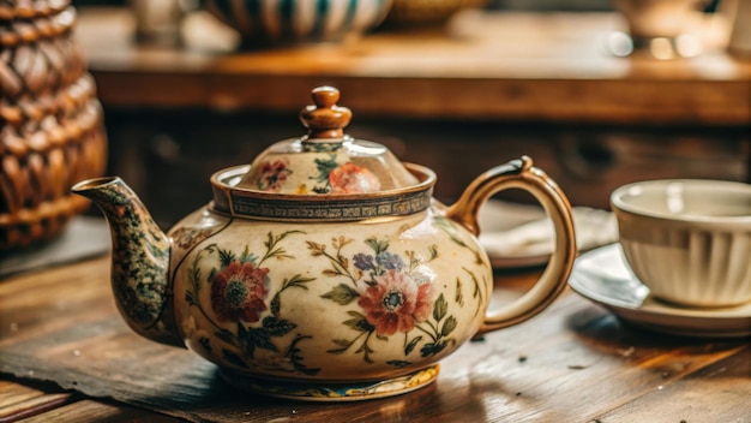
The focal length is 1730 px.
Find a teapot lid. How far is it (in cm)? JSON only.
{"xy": [325, 159], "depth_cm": 83.9}
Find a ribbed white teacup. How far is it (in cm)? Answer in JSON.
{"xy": [688, 239], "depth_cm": 92.6}
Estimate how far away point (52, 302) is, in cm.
105.0
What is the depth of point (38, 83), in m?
1.148
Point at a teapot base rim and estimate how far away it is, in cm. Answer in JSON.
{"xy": [331, 388], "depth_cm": 83.7}
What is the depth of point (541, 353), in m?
0.925
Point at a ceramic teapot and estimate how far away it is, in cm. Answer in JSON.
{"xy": [322, 267], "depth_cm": 80.8}
